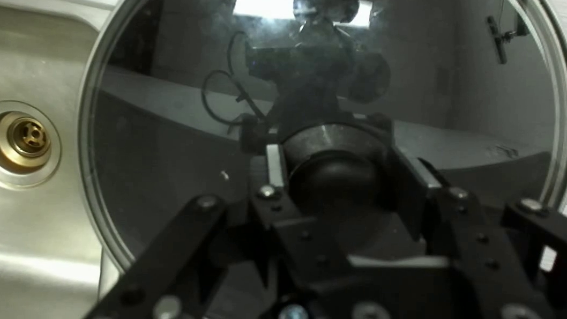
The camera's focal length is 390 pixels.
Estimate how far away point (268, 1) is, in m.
0.173
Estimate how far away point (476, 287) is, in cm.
8.0
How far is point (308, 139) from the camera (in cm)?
16.0
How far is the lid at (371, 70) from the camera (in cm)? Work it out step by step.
Physical span ~ 22.7 cm
Edge pixels: (81, 112), (563, 43)
Apparent span = sqrt((563 - 81)**2 + (112 - 43)**2) = 487 px
Distance = focal length * physical span / apparent span = 390 * 22.7 / 487 = 18.2 cm
